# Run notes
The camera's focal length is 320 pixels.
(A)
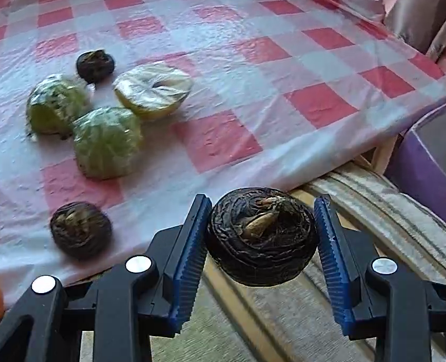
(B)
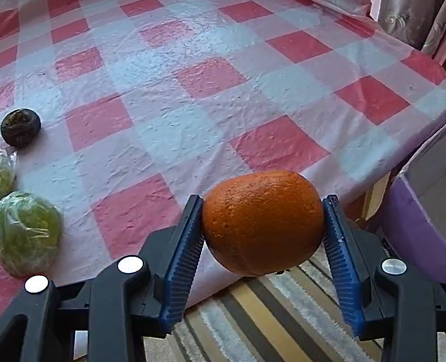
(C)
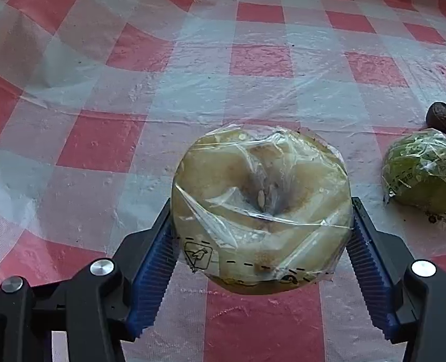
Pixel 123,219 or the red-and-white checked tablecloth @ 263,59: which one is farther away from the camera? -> red-and-white checked tablecloth @ 263,59
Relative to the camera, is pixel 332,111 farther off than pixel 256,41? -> No
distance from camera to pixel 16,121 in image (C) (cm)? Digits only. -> 21.7
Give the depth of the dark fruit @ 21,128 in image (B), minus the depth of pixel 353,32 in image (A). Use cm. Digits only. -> -17.3
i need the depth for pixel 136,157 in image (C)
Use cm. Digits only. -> 21.5
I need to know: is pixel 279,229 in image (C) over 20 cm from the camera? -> No
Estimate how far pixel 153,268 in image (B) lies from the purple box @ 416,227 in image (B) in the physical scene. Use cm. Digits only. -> 19.0
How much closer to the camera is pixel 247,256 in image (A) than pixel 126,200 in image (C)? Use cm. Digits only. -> 9.3
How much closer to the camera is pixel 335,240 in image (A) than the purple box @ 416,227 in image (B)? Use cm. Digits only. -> 10.8
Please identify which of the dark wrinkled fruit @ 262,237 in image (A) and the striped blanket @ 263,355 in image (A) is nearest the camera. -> dark wrinkled fruit
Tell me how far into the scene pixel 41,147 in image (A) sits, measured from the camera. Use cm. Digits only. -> 24.5
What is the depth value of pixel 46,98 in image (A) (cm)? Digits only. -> 23.1
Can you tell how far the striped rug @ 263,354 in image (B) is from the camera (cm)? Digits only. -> 14.5
